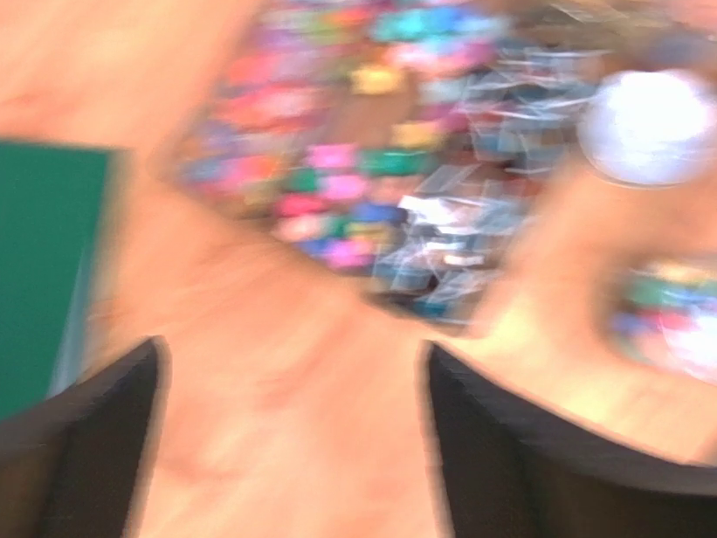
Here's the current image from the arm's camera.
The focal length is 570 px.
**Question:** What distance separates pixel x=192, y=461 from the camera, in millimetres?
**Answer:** 417 millimetres

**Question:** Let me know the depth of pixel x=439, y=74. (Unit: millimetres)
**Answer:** 430 millimetres

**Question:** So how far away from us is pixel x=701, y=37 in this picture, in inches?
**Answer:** 18.2 inches

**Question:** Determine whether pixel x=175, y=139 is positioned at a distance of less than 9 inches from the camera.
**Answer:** no

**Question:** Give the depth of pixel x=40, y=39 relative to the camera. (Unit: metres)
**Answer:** 0.424 metres

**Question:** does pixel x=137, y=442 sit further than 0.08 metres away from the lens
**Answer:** yes

